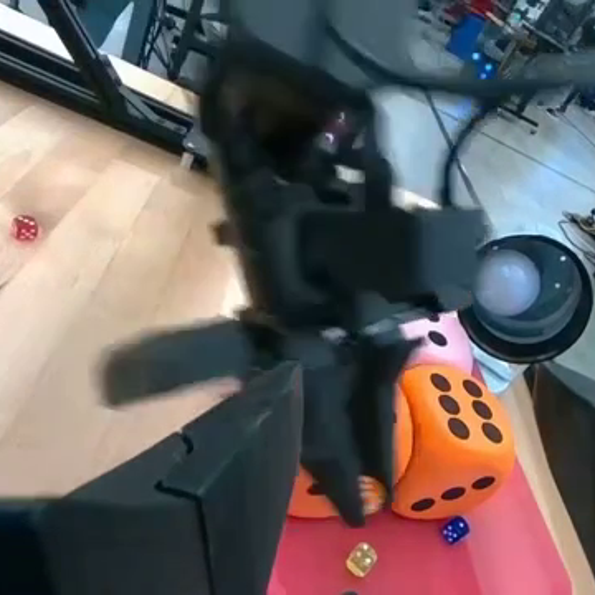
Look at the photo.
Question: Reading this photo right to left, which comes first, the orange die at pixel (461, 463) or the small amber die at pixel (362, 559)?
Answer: The orange die.

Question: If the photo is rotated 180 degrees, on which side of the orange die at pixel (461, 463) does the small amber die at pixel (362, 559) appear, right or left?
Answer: Right.

